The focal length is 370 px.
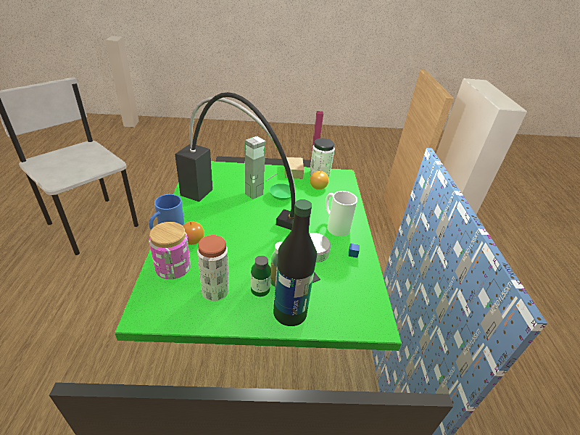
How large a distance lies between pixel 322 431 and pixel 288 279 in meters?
0.268

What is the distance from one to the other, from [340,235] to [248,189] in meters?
0.324

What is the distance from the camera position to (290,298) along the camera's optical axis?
74.1 centimetres

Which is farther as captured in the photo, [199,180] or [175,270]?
[199,180]

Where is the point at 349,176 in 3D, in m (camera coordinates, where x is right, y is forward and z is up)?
(0.212, 1.308, 0.146)

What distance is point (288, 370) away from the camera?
171.2 cm

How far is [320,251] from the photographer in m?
0.941

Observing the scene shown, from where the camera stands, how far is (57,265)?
2099 mm

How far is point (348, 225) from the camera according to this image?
1029mm

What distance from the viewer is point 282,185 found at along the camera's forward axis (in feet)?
3.925

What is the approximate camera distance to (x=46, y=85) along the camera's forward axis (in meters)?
1.995

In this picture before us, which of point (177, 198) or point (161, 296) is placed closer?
point (161, 296)

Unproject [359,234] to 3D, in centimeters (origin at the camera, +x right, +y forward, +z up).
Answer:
(19.9, 106.0, -4.9)

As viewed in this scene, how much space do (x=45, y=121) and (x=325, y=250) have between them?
6.418ft

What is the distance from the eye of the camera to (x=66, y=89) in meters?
2.080

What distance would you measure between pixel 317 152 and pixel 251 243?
408 millimetres

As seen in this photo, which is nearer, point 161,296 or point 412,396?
point 412,396

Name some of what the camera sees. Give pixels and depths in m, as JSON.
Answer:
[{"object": "jar", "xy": [170, 250], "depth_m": 0.813}, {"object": "mug", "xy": [341, 212], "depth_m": 0.995}, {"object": "block", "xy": [354, 250], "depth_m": 0.969}]
